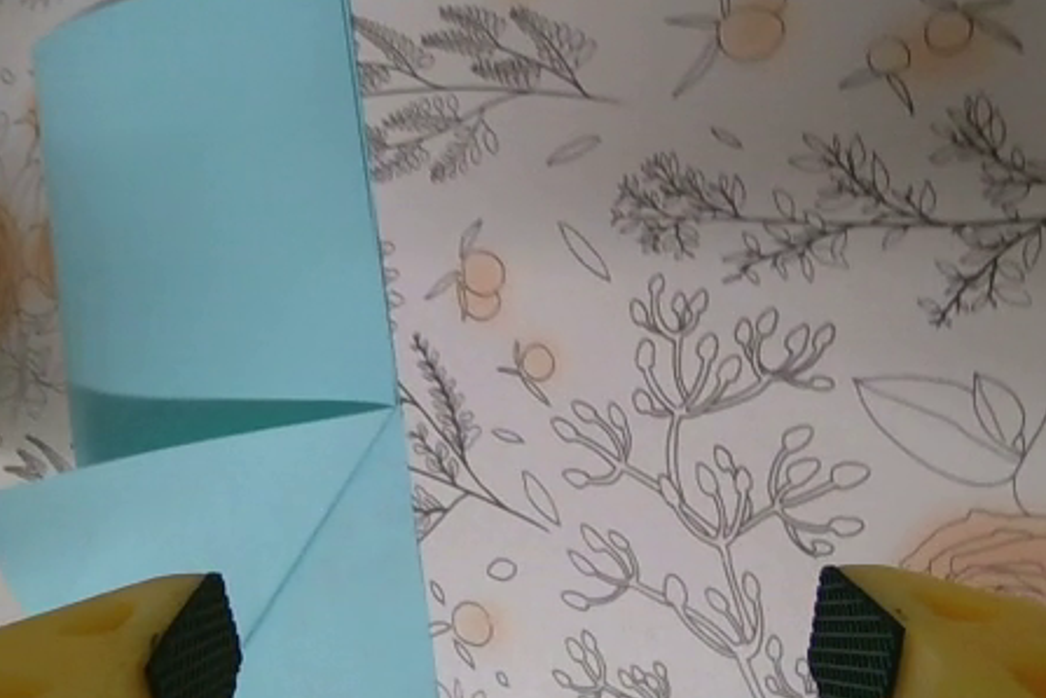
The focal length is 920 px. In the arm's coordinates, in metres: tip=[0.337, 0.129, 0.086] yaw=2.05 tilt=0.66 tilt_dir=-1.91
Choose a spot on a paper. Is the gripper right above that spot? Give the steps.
Paper: at (207, 242)
Spot straight below the gripper: (720, 477)
Offset right in the picture ≈ -0.119 m
Offset up in the picture ≈ 0.046 m
Picture right, in the arm's axes = (cos(yaw), sin(yaw)) = (cos(2.05), sin(2.05)) = (-0.461, 0.887)
Picture up, in the arm's axes = (-sin(yaw), cos(yaw)) = (-0.887, -0.461)
Move = offset right × picture right + offset up × picture up = -0.119 × (-0.461, 0.887) + 0.046 × (-0.887, -0.461) = (0.014, -0.127) m
Goal = tip + move = (0.337, 0.129) + (0.014, -0.127) = (0.351, 0.002) m
Distance to move = √(0.014² + (-0.127)²) = 0.128 m
Lined up (within 0.02 m)? 0.128 ≥ 0.02, so no
